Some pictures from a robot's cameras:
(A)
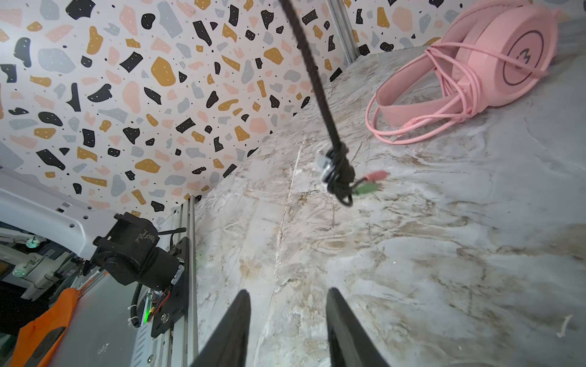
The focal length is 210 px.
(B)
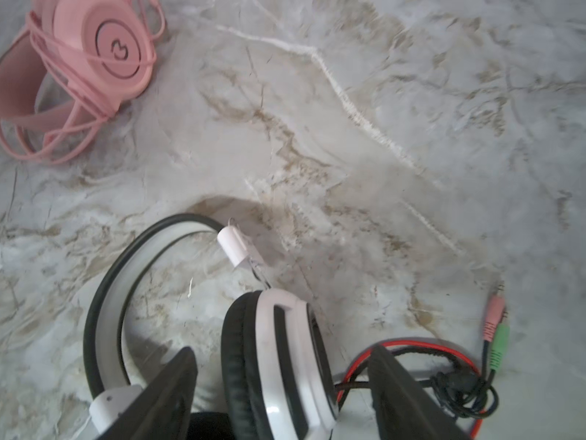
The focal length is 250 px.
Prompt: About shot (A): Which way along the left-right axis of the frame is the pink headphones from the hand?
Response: right

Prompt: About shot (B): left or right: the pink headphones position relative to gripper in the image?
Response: left

